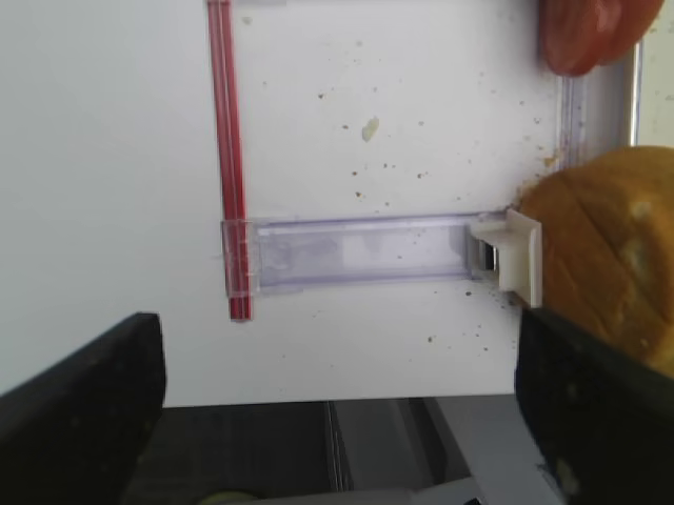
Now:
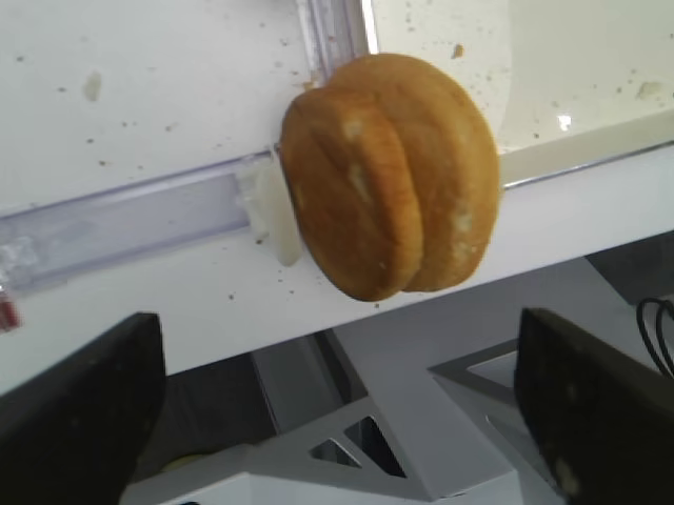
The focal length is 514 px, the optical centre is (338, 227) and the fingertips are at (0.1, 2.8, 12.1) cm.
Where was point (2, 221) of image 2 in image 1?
[270, 226]
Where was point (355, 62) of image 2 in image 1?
[630, 150]
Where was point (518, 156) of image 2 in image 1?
out of view
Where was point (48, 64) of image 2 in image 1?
[341, 104]
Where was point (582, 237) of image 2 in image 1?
out of view
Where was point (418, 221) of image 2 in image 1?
out of view
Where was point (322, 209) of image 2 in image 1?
[569, 276]
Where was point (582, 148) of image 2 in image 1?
out of view
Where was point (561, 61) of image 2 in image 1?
out of view
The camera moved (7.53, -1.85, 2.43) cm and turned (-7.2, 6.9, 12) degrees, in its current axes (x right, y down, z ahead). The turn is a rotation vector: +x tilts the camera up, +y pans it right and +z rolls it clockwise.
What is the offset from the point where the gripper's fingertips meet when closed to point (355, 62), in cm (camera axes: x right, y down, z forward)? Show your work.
Same point in image 1: (630, 150)
Lens distortion: small
Without the rotation = (630, 150) rotated by (7.2, -6.9, -12) degrees = (534, 37)
Disparity in x = 534 - 355 = 179 px
Pixels from centre = 534 - 338 = 196 px
Depth = (focal length * move right - pixels from centre * move ahead) / disparity = (514 * 7.53 - 196 * 2.43) / 179 = (3870.42 - 476.28) / 179 = 3394.14 / 179 = 19.0 cm
Right of the camera = (x - centre x) * depth / focal length = (355 - 338) * 19.0 / 514 = 0.6 cm
Down from the camera = (y - centre y) * depth / focal length = (62 - 227) * 19.0 / 514 = -6.1 cm
From the fingertips = (right, down, depth) - fingertips = (0.6, -6.1, 19.0) - (0.1, 2.8, 12.1) = (0.5, -8.9, 6.9) cm
Between the fingers? no
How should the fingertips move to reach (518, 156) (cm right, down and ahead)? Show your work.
Same point in image 1: out of view, so can't triangulate
Estimated depth ~ 25.7 cm
Right of the camera = (x - centre x) * depth / focal length = (518 - 338) * 25.7 / 514 = 9.0 cm
Down from the camera = (y - centre y) * depth / focal length = (156 - 227) * 25.7 / 514 = -3.6 cm
From the fingertips = (right, down, depth) - fingertips = (9.0, -3.6, 25.7) - (0.1, 2.8, 12.1) = (8.9, -6.4, 13.6) cm
Between the fingers? no
